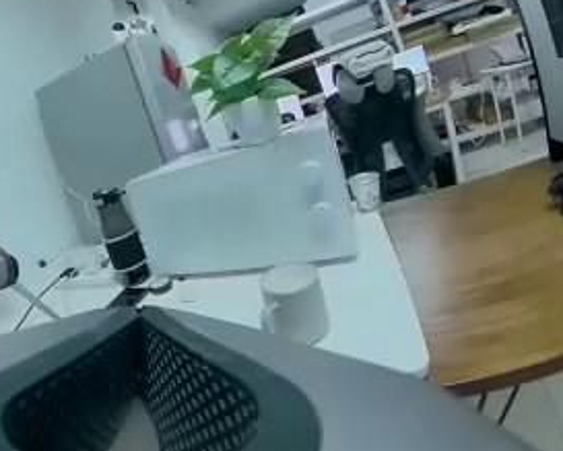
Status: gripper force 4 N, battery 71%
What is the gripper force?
4 N
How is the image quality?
Soft and slightly blurry, with a cool tint
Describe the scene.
A white table holds a white microwave-like box with a potted green plant on top, a pale mug, a paper cup and a dark bottle-like item. A wooden table is to the right, with a black office chair and white shelves behind. A tall grey cabinet or fridge stands at the back left, and the gripper fills the bottom of the view.
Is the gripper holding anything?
No, the gripper doesn't appear to be holding anything.
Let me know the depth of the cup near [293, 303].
42.8 centimeters
